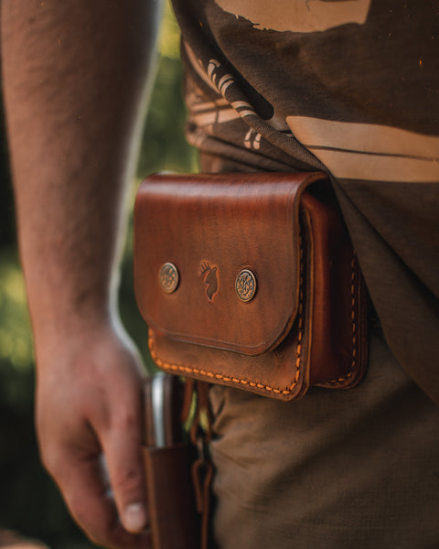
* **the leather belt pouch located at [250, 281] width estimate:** 5 in
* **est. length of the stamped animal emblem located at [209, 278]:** 1 in
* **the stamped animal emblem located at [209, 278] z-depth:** 19 in
